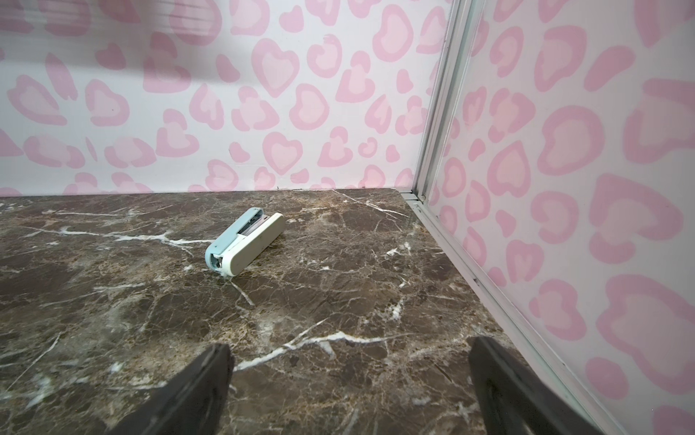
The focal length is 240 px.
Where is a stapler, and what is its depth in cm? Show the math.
Location: (257, 228)
Edge pixels: (213, 270), (268, 216)
Size in pixels = sqrt((268 - 213)^2 + (270 - 216)^2) = 77 px
Physical size ≈ 9.4 cm
Depth = focal length * physical size / size in pixels = 240 * 9.4 / 77 = 29.3 cm
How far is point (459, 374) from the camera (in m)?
0.211
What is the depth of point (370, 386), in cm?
19.7
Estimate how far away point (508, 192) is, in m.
0.353
